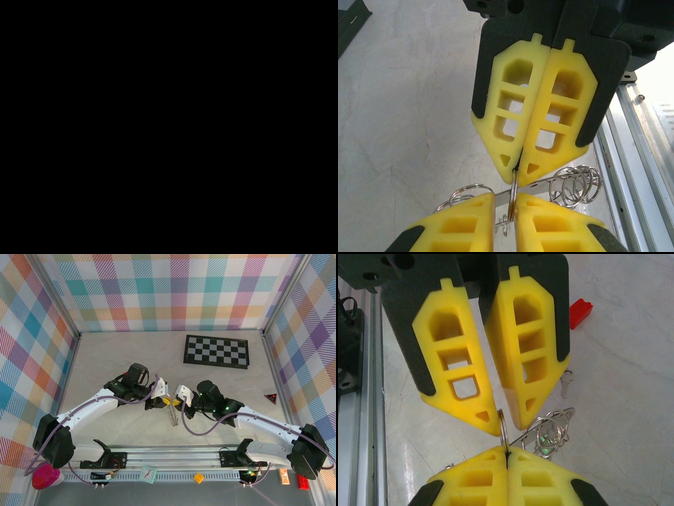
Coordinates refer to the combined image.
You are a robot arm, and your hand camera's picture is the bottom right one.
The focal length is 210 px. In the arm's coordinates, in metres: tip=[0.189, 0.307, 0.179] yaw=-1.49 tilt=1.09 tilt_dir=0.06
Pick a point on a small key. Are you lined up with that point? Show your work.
Small key: pixel (564, 384)
Spot straight below the gripper: (502, 500)
Gap right in the picture ≈ 0.095 m
Gap up in the picture ≈ 0.152 m
Picture right, in the arm's axes = (cos(yaw), sin(yaw)) = (cos(-1.49), sin(-1.49)) = (0.081, -0.997)
Picture up, in the arm's axes = (-sin(yaw), cos(yaw)) = (0.997, 0.081)
Move = gap right × picture right + gap up × picture up = 0.095 × (0.081, -0.997) + 0.152 × (0.997, 0.081) = (0.159, -0.082) m
New position = tip + move = (0.189, 0.307) + (0.159, -0.082) = (0.348, 0.225) m
Distance to move = √(0.159² + (-0.082)²) = 0.179 m
Lined up (within 0.02 m)? 0.179 ≥ 0.02, so no
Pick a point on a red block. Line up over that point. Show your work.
Red block: pixel (581, 311)
Spot straight below the gripper: (502, 500)
Gap right in the picture ≈ 0.147 m
Gap up in the picture ≈ 0.298 m
Picture right, in the arm's axes = (cos(yaw), sin(yaw)) = (cos(-1.49), sin(-1.49)) = (0.081, -0.997)
Picture up, in the arm's axes = (-sin(yaw), cos(yaw)) = (0.997, 0.081)
Move = gap right × picture right + gap up × picture up = 0.147 × (0.081, -0.997) + 0.298 × (0.997, 0.081) = (0.309, -0.122) m
New position = tip + move = (0.189, 0.307) + (0.309, -0.122) = (0.498, 0.185) m
Distance to move = √(0.309² + (-0.122)²) = 0.332 m
Already lined up (within 0.02 m)? 0.332 ≥ 0.02, so no
